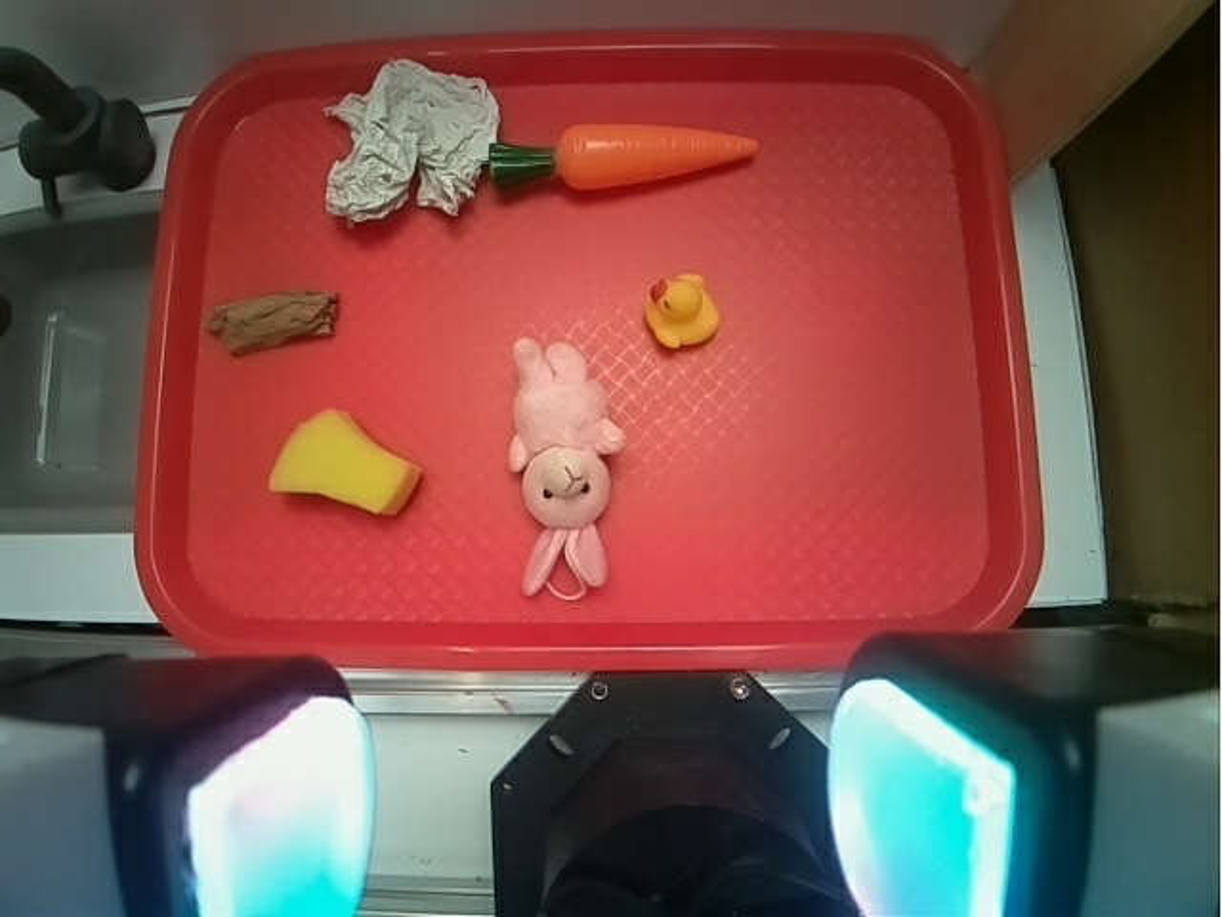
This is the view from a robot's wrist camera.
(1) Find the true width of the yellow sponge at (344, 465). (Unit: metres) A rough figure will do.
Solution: About 0.03 metres across.
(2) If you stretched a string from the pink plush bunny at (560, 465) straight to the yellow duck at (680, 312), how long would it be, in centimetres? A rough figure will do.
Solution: About 9 centimetres, straight-line.
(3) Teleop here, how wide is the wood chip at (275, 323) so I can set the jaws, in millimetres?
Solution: I'd say 24 millimetres.
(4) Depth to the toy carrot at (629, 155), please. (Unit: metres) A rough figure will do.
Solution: Estimated at 0.29 metres.
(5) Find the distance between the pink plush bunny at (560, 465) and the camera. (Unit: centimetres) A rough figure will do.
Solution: Close to 25 centimetres.
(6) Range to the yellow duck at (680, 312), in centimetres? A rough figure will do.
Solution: I'd say 28 centimetres.
